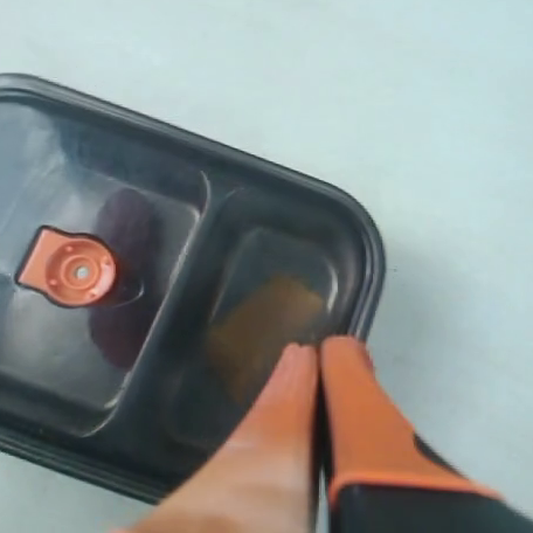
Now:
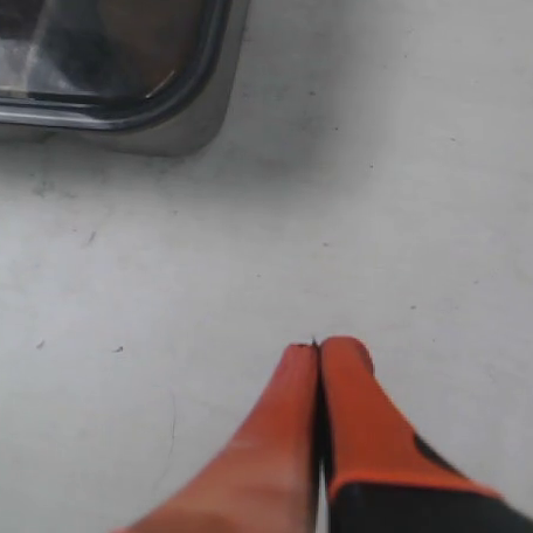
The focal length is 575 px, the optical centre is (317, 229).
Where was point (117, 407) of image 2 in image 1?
out of view
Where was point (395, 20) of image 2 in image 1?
[462, 358]
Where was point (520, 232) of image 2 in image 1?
out of view
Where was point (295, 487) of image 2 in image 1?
on the gripper
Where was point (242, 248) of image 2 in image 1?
out of view
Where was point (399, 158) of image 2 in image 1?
hidden
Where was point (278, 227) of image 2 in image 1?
out of view
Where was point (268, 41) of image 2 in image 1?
hidden
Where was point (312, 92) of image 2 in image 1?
hidden
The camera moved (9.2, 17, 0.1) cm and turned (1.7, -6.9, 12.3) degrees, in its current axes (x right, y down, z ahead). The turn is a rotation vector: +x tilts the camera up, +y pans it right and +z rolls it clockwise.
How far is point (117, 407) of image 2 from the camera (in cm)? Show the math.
Match in image 1: out of view, so can't triangulate
Estimated depth ~ 26.3 cm
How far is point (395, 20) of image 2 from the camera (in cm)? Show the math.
Match in image 1: (462, 358)
Lens distortion: small
With the camera's turn undone = (462, 358) rotated by (-1.7, 6.9, -12.3) degrees = (567, 338)
Parallax in y = 338 - 20 = 318 px
Pixels from centre = 338 - 229 = 109 px
Depth = (focal length * move down - pixels from centre * move ahead) / parallax = (575 * 17 - 109 * 0.1) / 318 = (9775 - 10.9) / 318 = 9764.1 / 318 = 30.7 cm
